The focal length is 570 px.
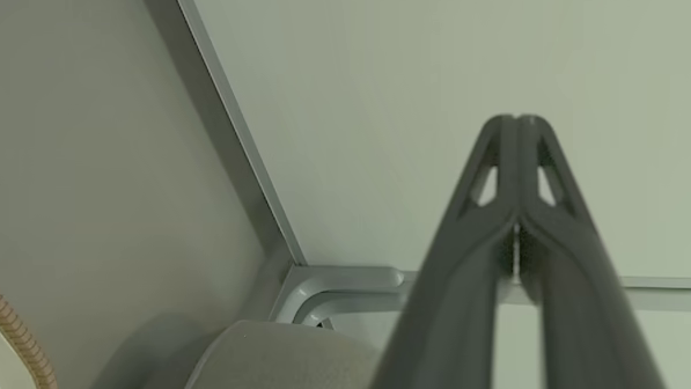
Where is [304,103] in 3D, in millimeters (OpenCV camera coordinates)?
(-49, -115, 741)

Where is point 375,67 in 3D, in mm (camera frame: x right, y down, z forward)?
(34, -149, 670)

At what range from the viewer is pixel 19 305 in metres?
0.627

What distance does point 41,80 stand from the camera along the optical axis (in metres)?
0.623

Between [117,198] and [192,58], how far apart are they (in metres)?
0.215

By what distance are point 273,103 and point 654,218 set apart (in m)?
0.524

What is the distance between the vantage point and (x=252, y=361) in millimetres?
710

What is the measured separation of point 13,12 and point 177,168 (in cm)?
27.9

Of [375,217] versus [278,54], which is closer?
[278,54]

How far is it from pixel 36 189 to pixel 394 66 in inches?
14.61

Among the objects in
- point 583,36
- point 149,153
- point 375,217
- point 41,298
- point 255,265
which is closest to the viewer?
point 583,36

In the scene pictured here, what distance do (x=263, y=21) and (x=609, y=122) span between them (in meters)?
0.422

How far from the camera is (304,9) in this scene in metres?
0.645

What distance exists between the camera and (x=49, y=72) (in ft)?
2.069

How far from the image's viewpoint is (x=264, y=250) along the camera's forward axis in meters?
1.023

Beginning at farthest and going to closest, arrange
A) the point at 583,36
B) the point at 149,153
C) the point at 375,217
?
the point at 375,217
the point at 149,153
the point at 583,36

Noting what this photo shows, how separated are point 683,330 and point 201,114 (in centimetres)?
78.3

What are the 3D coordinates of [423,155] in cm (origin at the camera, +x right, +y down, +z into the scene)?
(10.1, -4.9, 74.3)

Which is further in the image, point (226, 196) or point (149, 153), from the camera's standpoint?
point (226, 196)

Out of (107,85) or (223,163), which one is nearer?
(107,85)

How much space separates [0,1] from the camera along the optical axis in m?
0.576

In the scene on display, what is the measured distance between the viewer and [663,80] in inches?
22.08

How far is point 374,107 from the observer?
71.1cm
